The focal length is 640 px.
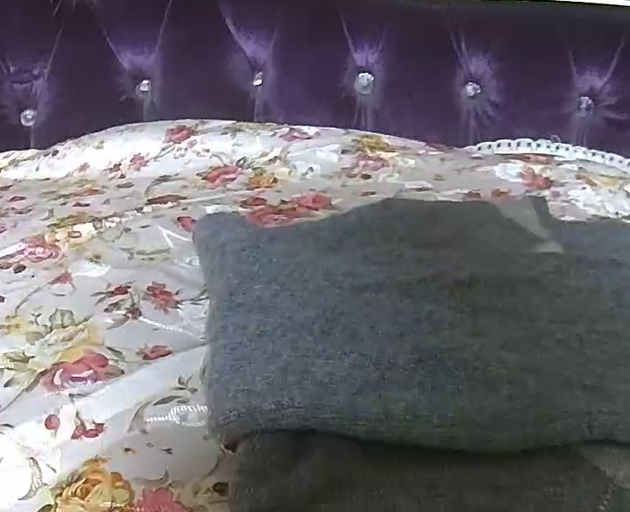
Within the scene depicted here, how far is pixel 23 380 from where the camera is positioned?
191 millimetres

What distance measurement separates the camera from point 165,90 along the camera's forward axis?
20.69 inches

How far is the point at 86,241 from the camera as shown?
11.59 inches

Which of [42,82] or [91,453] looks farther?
[42,82]

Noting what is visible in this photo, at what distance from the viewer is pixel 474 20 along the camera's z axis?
0.499m

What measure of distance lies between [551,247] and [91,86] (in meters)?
0.406

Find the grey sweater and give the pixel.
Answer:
(473, 332)

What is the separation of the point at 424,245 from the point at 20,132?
1.335 feet

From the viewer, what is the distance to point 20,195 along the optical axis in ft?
1.276

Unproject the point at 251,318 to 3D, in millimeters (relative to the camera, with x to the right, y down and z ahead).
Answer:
(-20, 20, 199)

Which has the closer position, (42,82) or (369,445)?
(369,445)

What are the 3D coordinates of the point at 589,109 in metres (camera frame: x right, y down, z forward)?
(0.220, -0.129, 0.482)

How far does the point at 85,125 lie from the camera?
1.723 ft

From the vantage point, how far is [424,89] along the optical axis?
0.515 m

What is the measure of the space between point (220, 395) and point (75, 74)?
0.434m

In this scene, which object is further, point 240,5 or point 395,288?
point 240,5

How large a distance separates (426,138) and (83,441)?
0.419 metres

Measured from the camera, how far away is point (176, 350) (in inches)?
8.20
